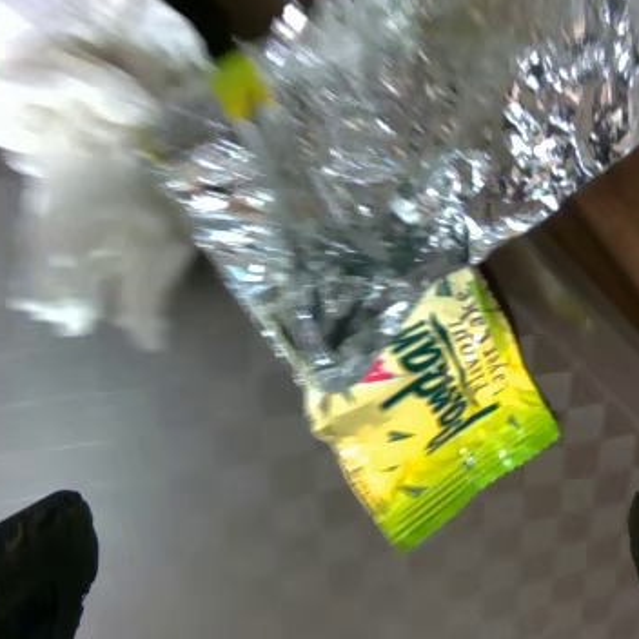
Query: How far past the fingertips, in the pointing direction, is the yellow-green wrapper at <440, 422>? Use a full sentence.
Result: Measured along the approach axis, the fingertips are short of the yellow-green wrapper at <440, 422> by 2.0 inches.
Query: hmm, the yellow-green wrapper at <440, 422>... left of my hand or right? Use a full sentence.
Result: Aligning the TCP with the yellow-green wrapper at <440, 422> requires a shift to the right.
